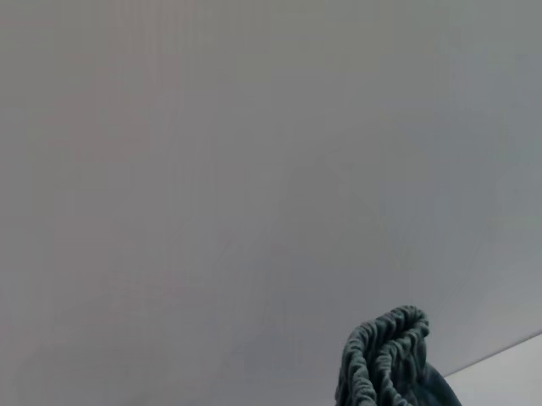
The distance between the lens and the surface at column 151, row 271 is 36.9 cm.
The surface at column 76, row 364 is at a depth of 37.4 cm.
Relative to the camera, the surface at column 431, row 299 sits at a depth of 53.3 cm.
